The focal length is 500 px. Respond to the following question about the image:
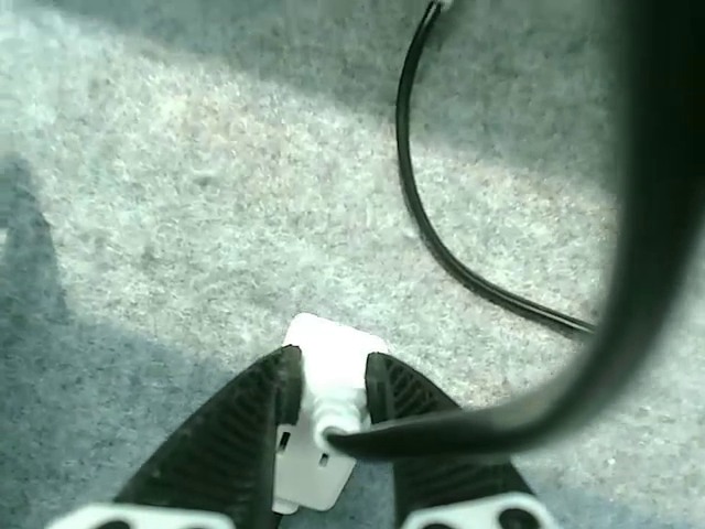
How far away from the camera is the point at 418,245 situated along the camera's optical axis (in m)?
0.140

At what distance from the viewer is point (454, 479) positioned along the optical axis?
8.1cm

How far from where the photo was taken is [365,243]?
14.0 cm

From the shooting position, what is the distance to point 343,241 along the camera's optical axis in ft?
0.457

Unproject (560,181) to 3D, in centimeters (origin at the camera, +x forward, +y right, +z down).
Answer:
(13.7, 5.3, -2.3)

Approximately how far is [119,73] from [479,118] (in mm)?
96

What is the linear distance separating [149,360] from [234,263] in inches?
1.51

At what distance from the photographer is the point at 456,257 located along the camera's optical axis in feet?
0.462

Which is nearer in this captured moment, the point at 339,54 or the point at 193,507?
the point at 193,507

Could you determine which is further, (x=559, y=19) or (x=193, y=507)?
(x=559, y=19)

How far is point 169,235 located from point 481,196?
0.088m

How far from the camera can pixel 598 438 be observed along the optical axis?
151 mm

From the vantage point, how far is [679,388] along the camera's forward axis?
0.148m

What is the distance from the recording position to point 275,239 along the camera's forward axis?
139 millimetres

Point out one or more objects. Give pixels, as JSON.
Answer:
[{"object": "white outlet block", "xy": [314, 468]}, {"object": "white two-prong plug", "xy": [337, 409]}, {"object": "thin black cable", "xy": [435, 239]}]

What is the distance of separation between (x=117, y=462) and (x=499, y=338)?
0.393ft

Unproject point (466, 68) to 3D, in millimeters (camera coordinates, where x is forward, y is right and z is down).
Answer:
(132, 26, -52)

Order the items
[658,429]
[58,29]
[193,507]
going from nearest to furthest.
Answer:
[193,507] → [58,29] → [658,429]
